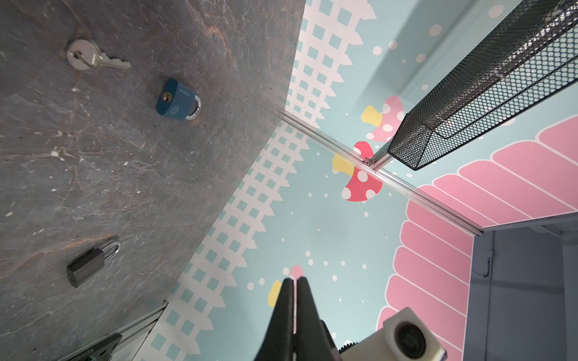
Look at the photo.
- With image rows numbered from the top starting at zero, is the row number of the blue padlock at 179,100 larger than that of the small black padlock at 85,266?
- no
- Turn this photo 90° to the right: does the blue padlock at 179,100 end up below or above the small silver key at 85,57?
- below
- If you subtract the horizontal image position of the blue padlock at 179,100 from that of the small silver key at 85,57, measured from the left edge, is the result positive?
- no
